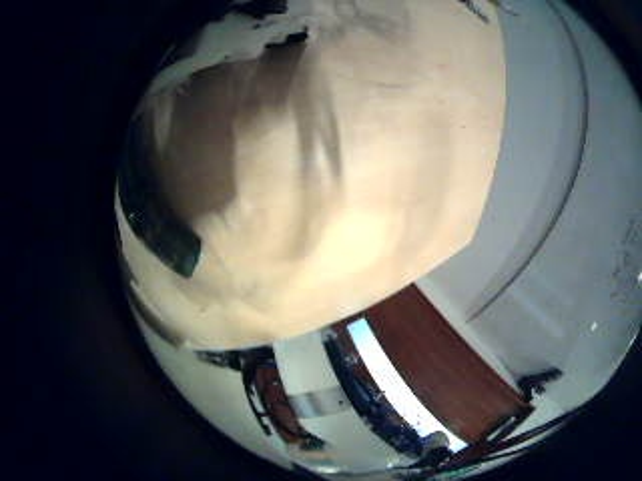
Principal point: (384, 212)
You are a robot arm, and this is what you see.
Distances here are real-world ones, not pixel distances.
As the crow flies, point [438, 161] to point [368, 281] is one hundred forty millimetres.
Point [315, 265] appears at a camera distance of one hundred eight millimetres.
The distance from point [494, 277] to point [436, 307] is seven hundred four millimetres.
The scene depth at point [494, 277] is seven hundred three millimetres.
